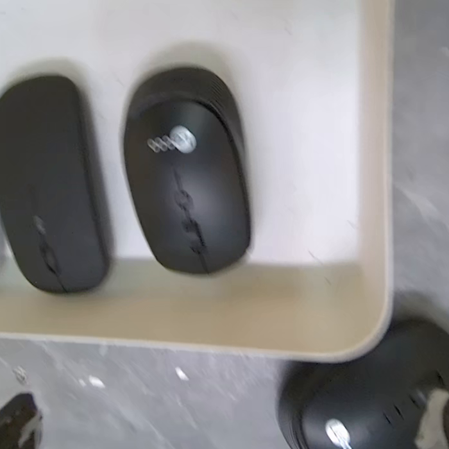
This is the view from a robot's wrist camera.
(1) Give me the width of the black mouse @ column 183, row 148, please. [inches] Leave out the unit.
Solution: 2.2
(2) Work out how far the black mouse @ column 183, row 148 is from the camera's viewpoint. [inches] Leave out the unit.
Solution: 7.9
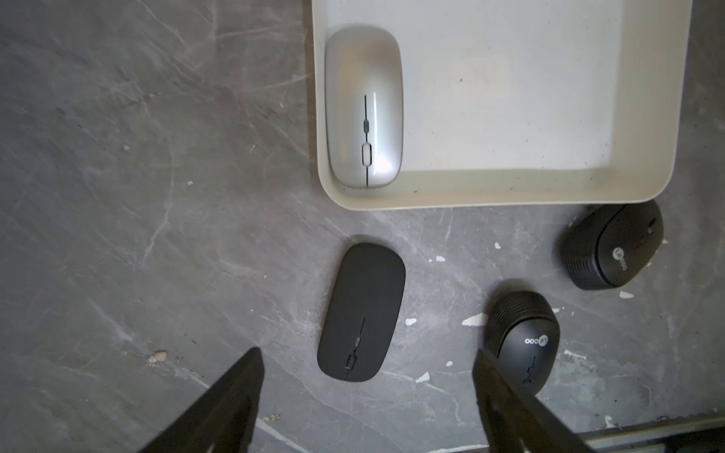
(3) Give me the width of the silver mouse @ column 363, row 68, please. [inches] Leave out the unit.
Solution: 2.3
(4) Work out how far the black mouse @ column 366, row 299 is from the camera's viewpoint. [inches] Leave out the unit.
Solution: 8.4
